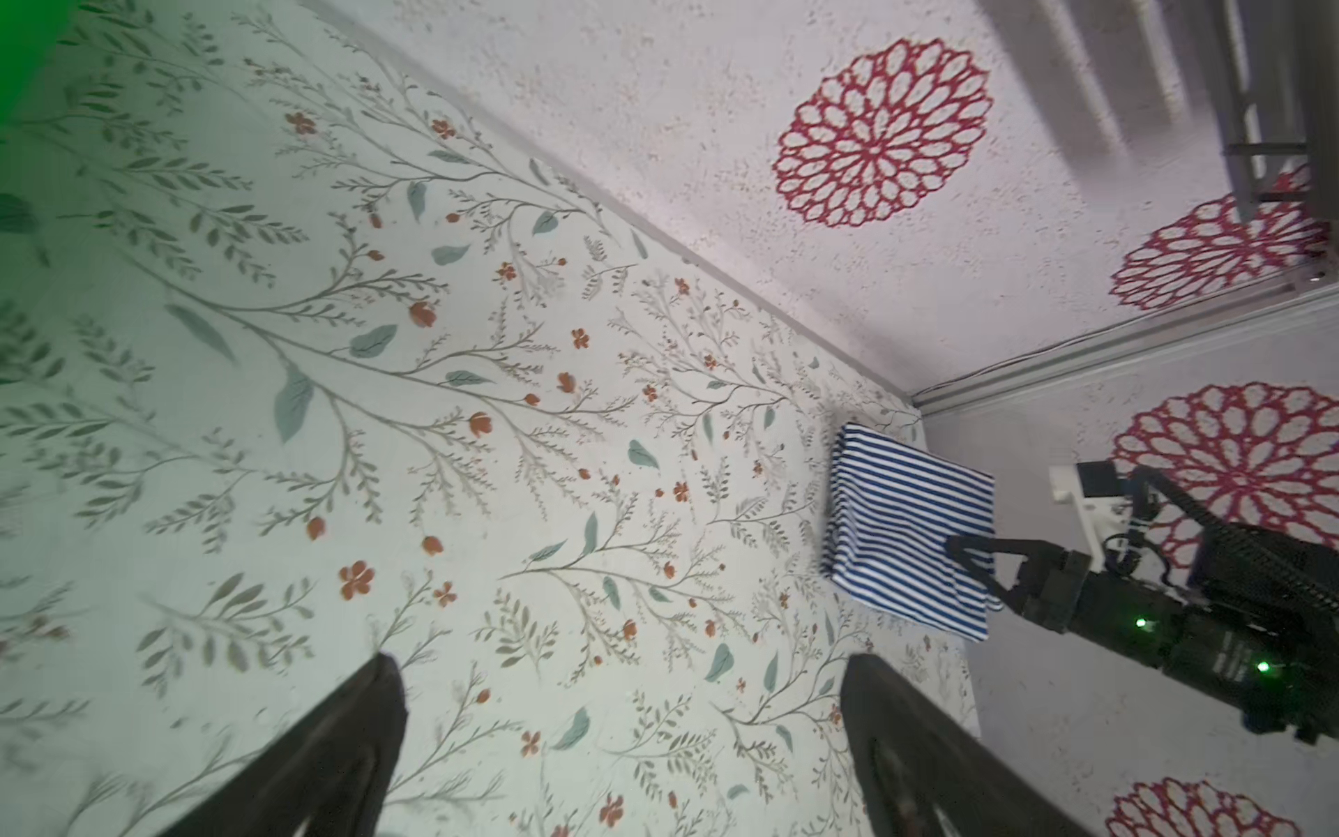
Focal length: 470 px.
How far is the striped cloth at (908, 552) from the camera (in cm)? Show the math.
Real span ≈ 18.1 cm
Endpoints: (890, 612), (938, 458)
Span in pixels = √((938 - 890)² + (612 - 458)²) = 161 px
Depth = focal length · real span / span in pixels = 470 · 18.1 / 161 = 52.8 cm
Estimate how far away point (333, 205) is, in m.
0.286
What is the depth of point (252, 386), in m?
0.237
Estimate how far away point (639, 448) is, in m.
0.372
